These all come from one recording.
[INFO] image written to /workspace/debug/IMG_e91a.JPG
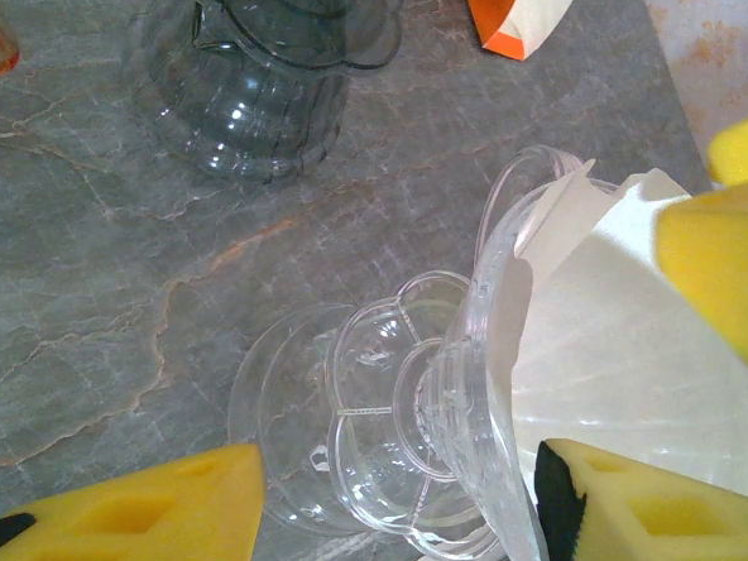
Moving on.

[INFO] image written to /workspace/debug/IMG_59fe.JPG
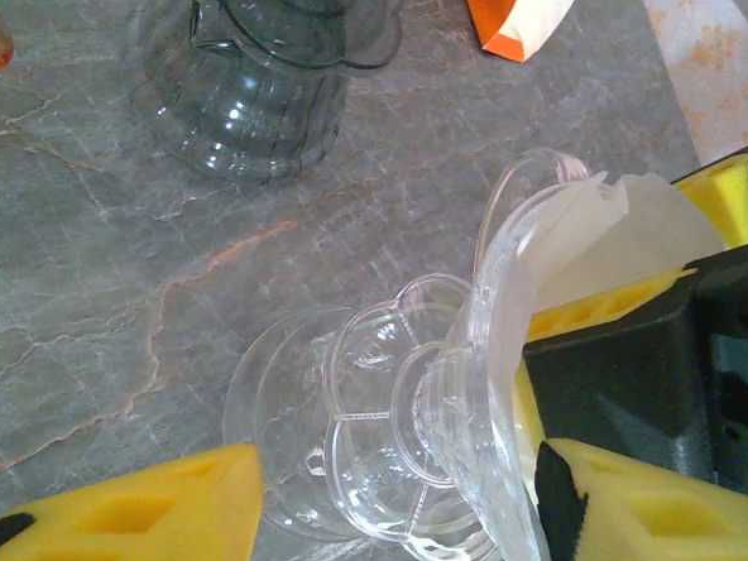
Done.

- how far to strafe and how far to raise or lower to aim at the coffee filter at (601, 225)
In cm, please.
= 4.4 right, then 3.6 up
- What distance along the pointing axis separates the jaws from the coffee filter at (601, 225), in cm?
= 3.4
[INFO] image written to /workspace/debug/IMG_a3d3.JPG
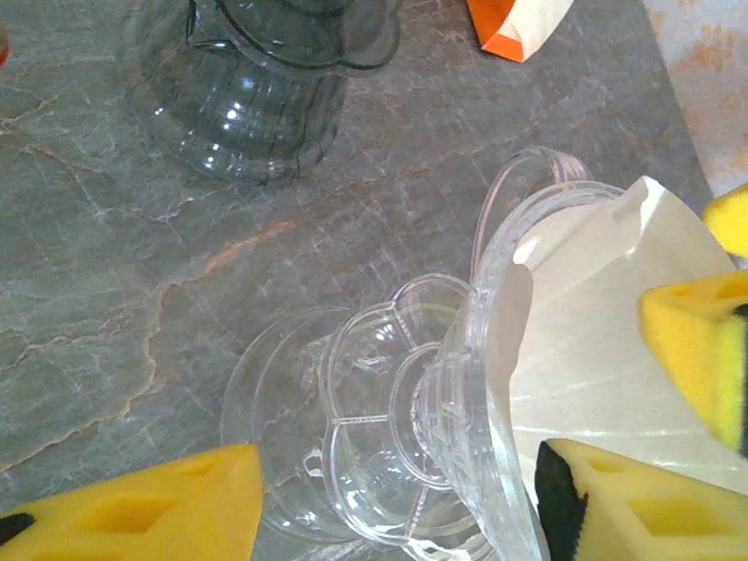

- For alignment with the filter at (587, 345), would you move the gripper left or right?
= right
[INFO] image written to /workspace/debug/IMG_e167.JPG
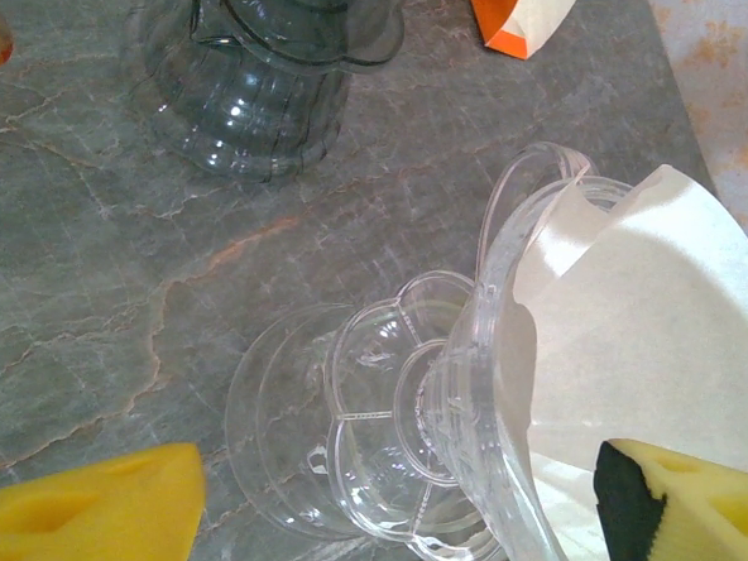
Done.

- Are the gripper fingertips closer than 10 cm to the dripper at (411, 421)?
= No
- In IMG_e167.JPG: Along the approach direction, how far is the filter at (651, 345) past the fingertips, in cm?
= 5.5
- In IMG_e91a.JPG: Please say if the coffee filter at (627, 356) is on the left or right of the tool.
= right
